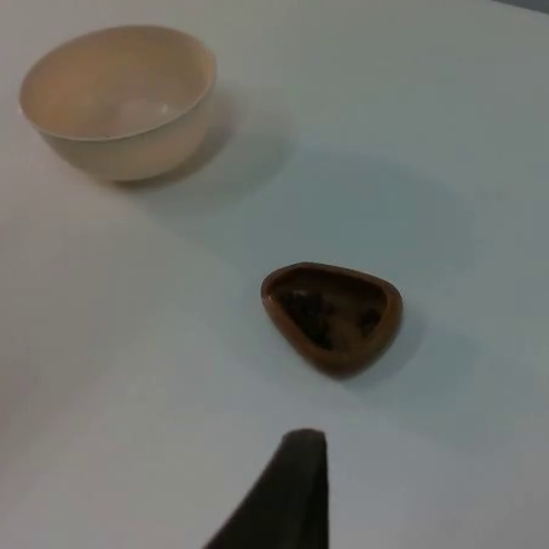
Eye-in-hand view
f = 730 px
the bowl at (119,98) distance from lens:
0.617 meters
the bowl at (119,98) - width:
0.137 meters
